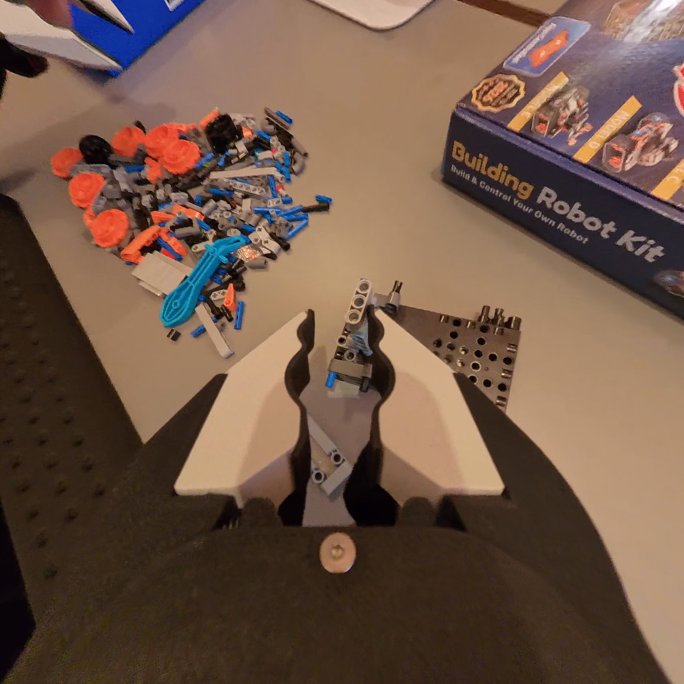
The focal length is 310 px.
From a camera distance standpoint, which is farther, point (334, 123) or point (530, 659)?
point (334, 123)

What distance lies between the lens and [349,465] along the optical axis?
195 millimetres

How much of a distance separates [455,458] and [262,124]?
1.190 ft

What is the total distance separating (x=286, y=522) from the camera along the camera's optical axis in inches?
7.67

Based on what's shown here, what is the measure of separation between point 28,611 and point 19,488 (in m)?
0.121

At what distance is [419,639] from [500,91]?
266 millimetres

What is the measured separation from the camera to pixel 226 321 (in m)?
0.253

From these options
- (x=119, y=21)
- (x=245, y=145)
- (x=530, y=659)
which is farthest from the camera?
(x=245, y=145)

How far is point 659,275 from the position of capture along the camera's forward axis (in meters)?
0.177

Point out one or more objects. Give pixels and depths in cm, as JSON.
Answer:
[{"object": "black perforated block", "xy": [474, 352], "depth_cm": 18.3}, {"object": "kit box", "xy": [592, 155], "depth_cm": 16.9}, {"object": "grey beam", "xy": [357, 304], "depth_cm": 15.1}]

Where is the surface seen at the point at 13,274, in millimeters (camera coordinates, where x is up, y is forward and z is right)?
(64, 292, -317)

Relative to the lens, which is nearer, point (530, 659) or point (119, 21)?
point (530, 659)

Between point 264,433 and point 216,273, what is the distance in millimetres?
231

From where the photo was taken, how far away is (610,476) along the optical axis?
17.1 centimetres

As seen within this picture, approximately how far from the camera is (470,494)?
0.205 ft

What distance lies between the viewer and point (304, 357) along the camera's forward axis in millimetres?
103

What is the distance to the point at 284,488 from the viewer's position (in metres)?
0.071

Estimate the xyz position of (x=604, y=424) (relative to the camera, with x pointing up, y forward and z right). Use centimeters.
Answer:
(-4.9, 17.9, 15.3)
